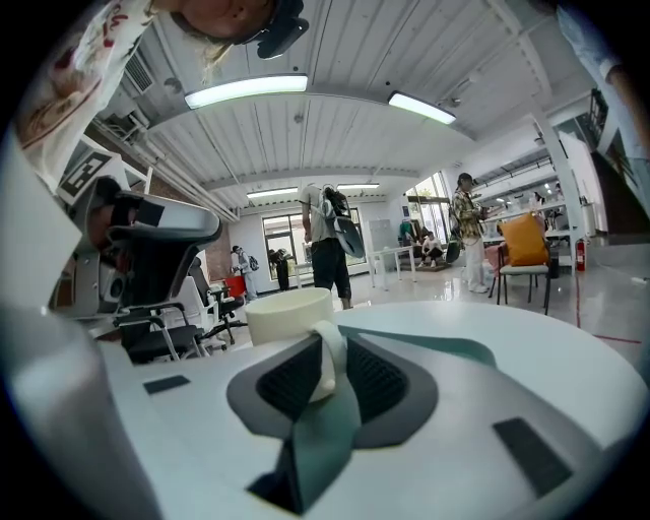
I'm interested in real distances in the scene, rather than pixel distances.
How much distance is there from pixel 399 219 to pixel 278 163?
4.499 metres

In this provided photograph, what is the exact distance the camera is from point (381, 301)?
2.366 m

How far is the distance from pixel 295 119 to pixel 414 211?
16.327 feet

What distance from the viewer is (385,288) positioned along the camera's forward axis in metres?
2.890

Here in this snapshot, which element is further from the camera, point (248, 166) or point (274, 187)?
point (274, 187)

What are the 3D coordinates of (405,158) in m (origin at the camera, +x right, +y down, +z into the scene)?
(1.896, -2.522, 3.222)

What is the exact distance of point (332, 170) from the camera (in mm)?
3368

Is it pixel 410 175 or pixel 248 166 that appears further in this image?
pixel 410 175

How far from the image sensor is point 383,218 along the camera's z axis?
206.56 inches

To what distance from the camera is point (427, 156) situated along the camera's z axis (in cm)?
308.1

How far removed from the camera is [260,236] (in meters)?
4.549

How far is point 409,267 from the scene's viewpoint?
4.488m

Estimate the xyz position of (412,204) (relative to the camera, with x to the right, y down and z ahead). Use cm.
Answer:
(306.4, -202.9, 511.5)

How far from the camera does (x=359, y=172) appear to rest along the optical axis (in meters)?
3.530

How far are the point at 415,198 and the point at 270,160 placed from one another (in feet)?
15.996

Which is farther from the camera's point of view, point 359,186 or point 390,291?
point 359,186

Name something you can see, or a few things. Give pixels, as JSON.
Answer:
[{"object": "cup", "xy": [287, 313]}]

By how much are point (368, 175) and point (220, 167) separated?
3.375 meters
